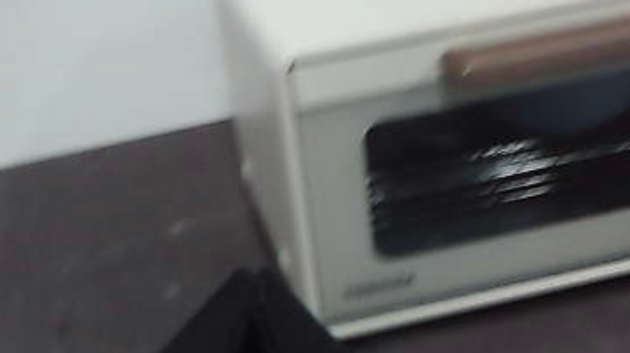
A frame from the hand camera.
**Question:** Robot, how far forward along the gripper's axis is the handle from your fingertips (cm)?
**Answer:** Looks like 24 cm.

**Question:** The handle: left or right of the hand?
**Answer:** Should be right.

